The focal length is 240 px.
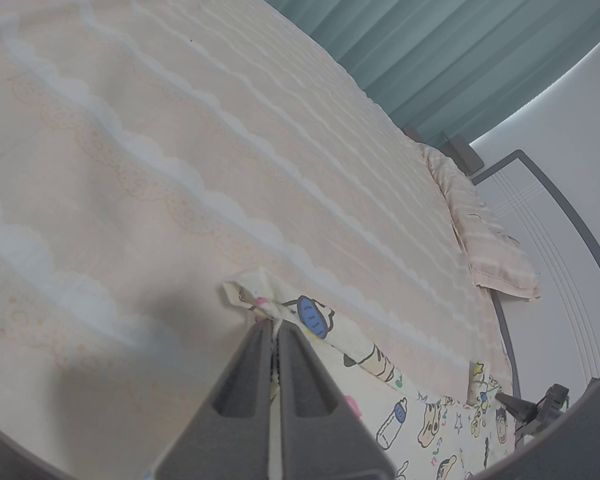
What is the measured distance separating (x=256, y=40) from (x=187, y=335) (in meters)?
0.423

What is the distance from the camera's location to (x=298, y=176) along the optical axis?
194mm

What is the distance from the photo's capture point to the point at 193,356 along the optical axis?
3.36 inches

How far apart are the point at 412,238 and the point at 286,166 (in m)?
0.238

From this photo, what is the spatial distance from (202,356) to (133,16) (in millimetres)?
283

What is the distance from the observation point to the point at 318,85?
15.10 inches

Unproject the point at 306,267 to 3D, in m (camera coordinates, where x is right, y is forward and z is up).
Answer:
(0.004, 0.154, -0.018)

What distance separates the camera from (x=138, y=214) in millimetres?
90

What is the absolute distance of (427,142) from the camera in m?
1.306

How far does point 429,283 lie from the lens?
309mm

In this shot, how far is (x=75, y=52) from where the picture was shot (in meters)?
0.079

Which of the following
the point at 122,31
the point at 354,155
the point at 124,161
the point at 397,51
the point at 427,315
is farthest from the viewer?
the point at 397,51

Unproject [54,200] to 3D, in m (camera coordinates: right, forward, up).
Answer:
(-0.097, 0.064, 0.012)

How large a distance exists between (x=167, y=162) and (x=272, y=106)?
156 millimetres

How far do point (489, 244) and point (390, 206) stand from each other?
49.2 cm

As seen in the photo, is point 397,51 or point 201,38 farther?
point 397,51

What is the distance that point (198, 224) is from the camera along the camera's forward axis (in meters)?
0.111

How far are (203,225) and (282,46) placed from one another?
46.6 centimetres

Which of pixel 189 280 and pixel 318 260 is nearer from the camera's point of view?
pixel 189 280

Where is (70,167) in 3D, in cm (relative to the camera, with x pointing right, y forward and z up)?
(-10.0, 7.1, 2.8)

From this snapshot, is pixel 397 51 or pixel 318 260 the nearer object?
pixel 318 260

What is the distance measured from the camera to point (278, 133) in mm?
203

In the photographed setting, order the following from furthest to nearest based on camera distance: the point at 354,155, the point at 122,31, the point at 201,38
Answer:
1. the point at 354,155
2. the point at 201,38
3. the point at 122,31
